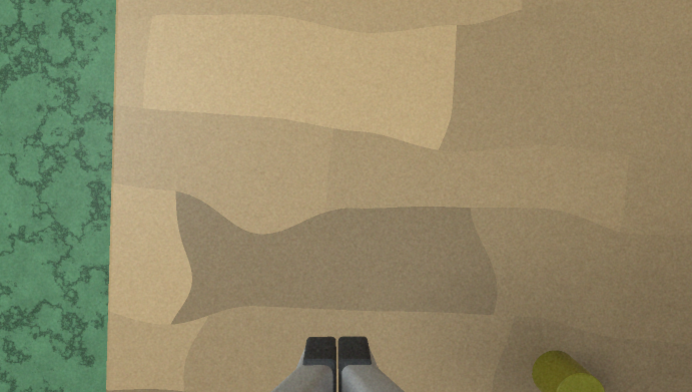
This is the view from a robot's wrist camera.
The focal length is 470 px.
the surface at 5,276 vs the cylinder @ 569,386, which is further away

the surface at 5,276

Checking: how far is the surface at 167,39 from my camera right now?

roughly 22 cm

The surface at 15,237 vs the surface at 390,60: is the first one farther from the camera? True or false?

true

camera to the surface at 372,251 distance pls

roughly 24 cm

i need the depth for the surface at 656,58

roughly 23 cm

